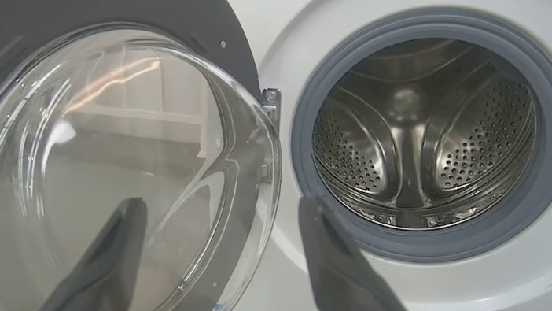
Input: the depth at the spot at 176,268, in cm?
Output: 42.6
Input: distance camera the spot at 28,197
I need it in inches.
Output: 9.7
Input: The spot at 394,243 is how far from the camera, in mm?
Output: 593
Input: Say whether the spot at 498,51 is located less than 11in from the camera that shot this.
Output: No
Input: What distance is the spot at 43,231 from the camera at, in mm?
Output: 257
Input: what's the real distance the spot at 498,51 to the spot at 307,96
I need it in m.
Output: 0.232
